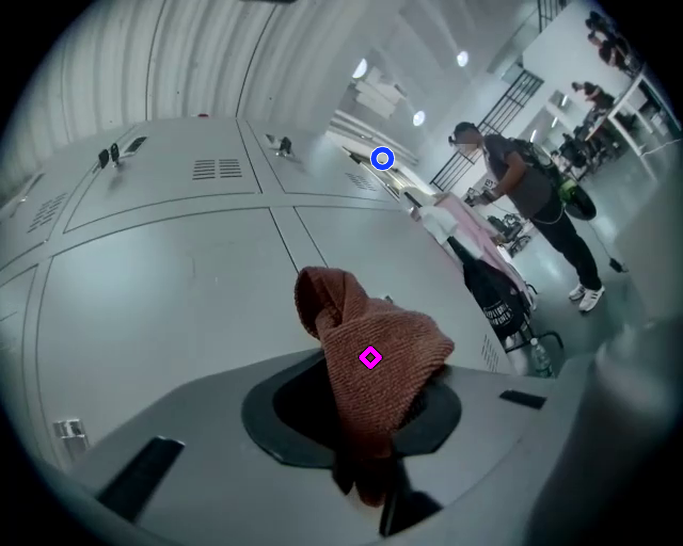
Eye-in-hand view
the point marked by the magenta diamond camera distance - 64 mm
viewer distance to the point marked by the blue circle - 3371 mm
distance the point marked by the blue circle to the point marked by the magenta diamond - 4434 mm
